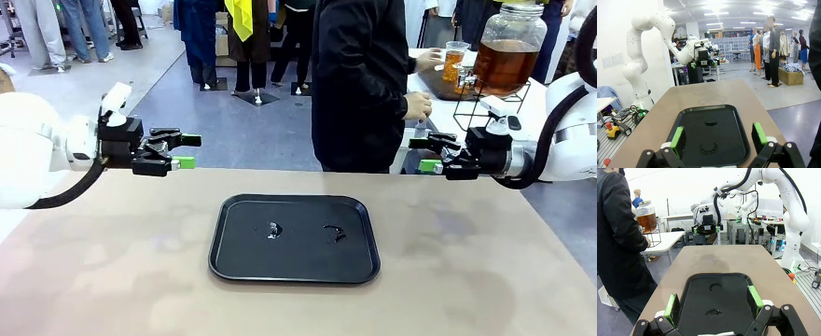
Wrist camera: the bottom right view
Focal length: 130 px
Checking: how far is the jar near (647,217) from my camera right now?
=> 85.5cm
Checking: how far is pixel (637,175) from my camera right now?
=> 314.6cm
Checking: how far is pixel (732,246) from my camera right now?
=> 89.3cm
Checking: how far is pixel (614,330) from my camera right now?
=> 96.3cm
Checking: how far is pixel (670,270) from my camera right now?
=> 61.3cm
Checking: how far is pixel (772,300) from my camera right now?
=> 40.0cm
